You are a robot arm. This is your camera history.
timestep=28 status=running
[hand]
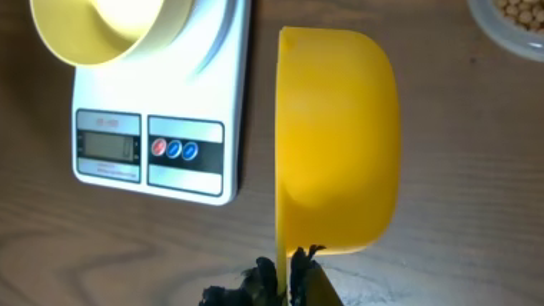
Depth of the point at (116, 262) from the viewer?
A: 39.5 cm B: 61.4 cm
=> A
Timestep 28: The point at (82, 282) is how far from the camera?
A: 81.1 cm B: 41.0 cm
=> B
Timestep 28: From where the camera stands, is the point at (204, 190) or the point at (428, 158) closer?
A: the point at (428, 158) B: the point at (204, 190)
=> A
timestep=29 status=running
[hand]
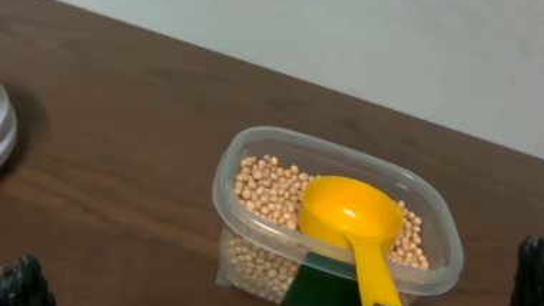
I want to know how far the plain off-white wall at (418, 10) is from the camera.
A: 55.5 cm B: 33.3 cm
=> A
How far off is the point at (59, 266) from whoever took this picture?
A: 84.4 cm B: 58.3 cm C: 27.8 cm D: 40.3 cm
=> C
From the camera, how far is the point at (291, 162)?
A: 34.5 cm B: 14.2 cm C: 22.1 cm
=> A
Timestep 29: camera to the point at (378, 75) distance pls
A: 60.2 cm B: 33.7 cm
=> A
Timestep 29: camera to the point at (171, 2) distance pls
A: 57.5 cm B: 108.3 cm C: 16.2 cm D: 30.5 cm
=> A
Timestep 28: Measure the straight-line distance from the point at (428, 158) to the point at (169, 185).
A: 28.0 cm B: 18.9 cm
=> B
